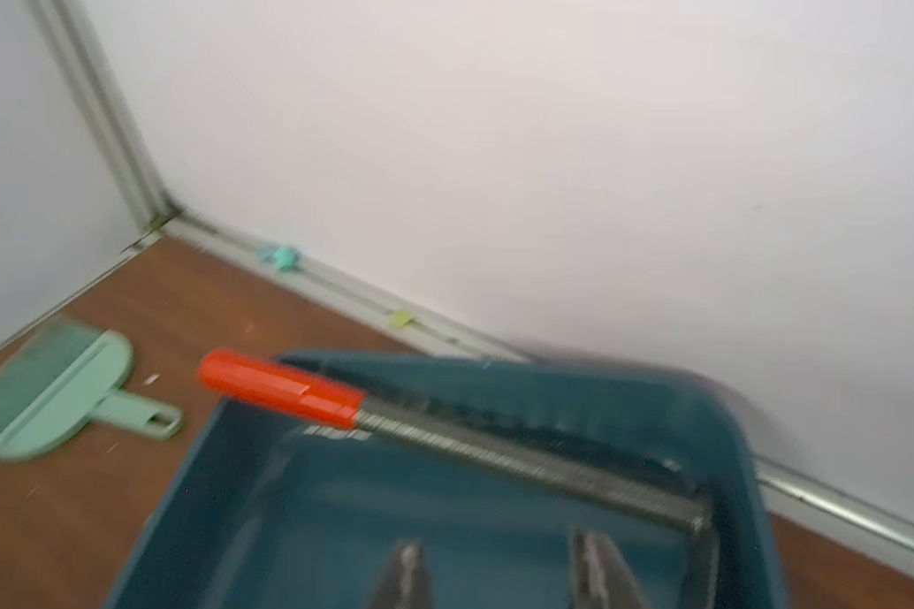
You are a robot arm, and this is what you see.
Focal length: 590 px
how far the hoe seen at (523, 458) from gripper fingers
[cm] No need to be exact.
Answer: 30 cm
